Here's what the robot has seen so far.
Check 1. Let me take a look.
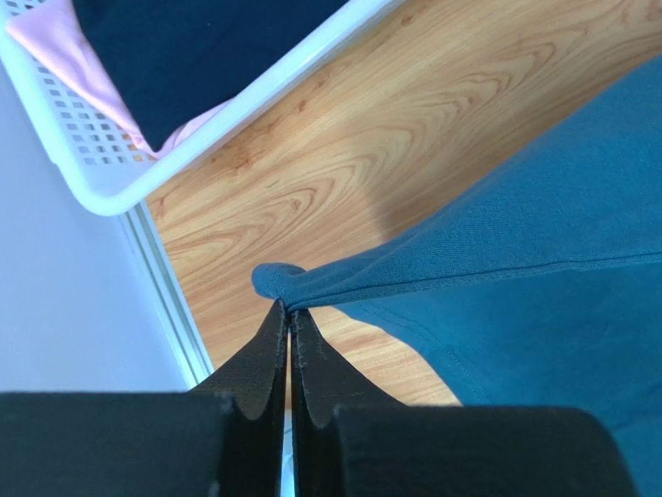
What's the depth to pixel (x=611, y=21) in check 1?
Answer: 291 mm.
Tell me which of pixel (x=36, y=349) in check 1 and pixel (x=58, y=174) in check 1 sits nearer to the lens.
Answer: Pixel (x=36, y=349) in check 1.
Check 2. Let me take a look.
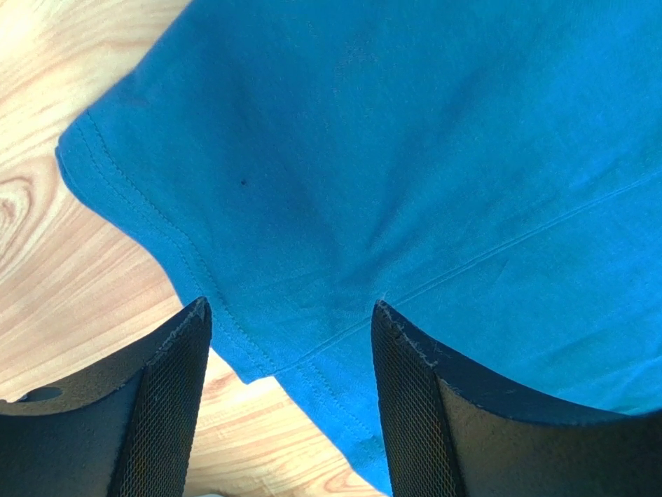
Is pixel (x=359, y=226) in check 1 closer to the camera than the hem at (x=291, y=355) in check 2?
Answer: No.
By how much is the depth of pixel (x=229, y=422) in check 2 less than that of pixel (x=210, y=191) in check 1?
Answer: 167 mm.
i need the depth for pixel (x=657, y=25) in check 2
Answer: 140 mm.
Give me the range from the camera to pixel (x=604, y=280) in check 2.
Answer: 175 mm.
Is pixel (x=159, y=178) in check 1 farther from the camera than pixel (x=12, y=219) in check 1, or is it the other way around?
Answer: Pixel (x=12, y=219) in check 1.
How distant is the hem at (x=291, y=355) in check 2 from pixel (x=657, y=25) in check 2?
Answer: 172 mm.
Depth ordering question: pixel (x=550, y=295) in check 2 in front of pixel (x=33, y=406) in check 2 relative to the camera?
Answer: No.
